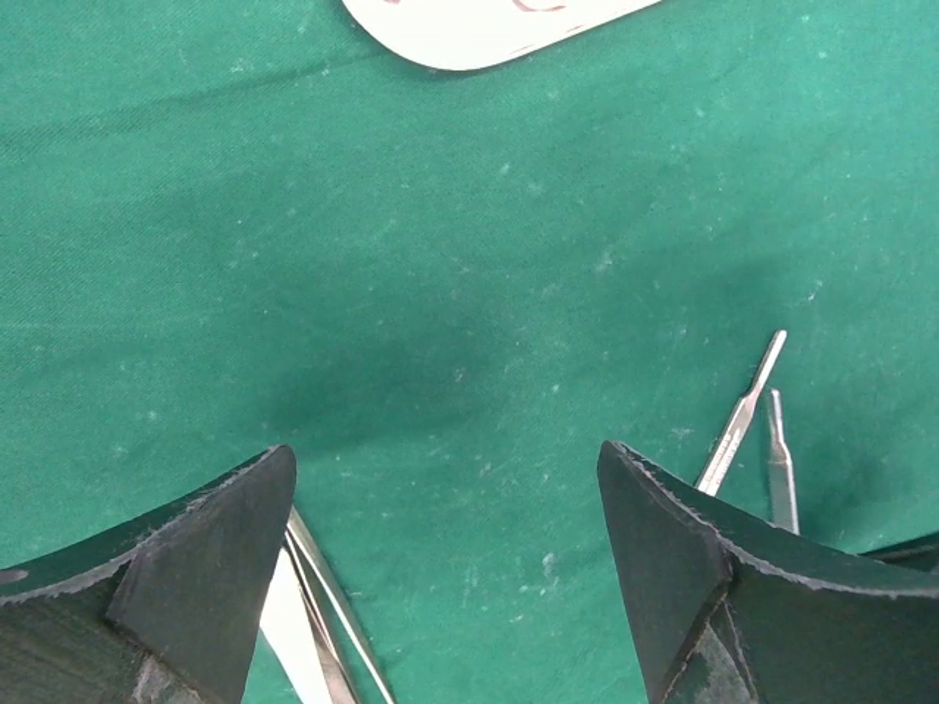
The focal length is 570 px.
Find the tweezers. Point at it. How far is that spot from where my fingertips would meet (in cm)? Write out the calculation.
Where the fingertips would meet: at (447, 451), depth ~ 14.8 cm
Tweezers: at (298, 629), depth ~ 19.7 cm
Forward = object depth - fingertip depth = 19.7 - 14.8 = 4.9 cm
Right of the fingertips ~ -5.5 cm
Down from the fingertips ~ 7.1 cm
Straight-line distance = sqrt(forward**2 + right**2 + down**2) = sqrt(4.9**2 + (-5.5)**2 + 7.1**2) = 10.2 cm
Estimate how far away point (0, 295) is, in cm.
15.2
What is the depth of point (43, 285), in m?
0.154
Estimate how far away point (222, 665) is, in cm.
10.3
